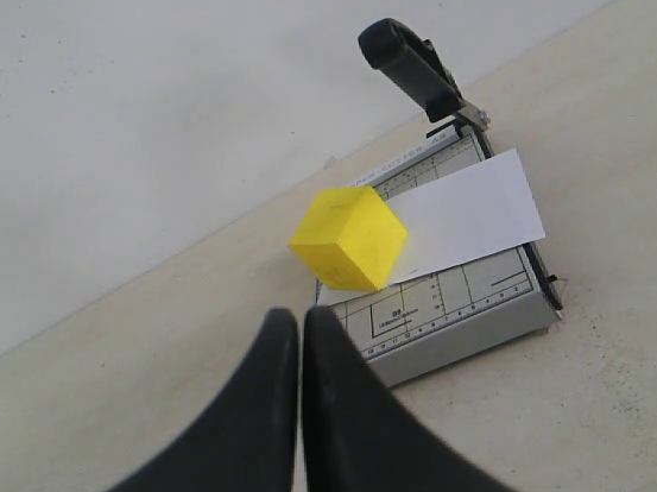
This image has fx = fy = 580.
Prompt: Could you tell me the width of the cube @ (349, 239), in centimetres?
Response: I'd estimate 8.3 centimetres.

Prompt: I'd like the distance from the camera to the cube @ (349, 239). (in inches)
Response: Looks like 17.4 inches.

